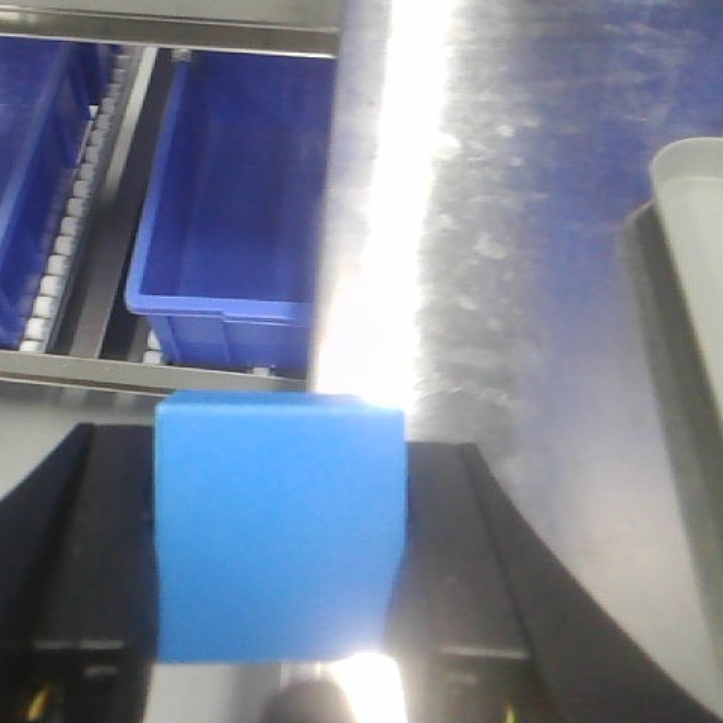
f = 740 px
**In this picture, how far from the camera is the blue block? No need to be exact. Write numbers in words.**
Four inches

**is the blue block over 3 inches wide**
No

